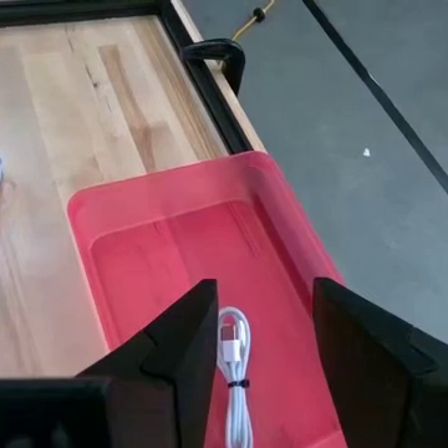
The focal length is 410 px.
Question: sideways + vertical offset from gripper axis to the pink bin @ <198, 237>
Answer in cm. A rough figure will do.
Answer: To center the pink bin @ <198, 237> on the tool axis, the gripper moves 4 cm left and 9 cm down.

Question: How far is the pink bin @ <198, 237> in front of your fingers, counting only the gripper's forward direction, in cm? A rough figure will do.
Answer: Roughly 27 cm.

